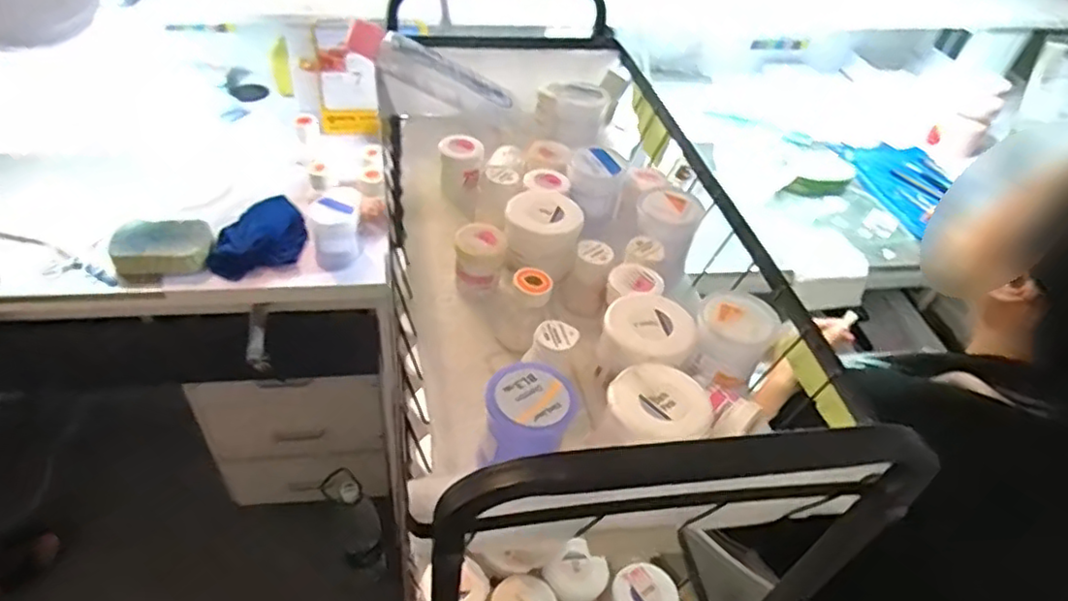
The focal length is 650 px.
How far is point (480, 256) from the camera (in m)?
0.414
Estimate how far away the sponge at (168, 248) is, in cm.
85.5
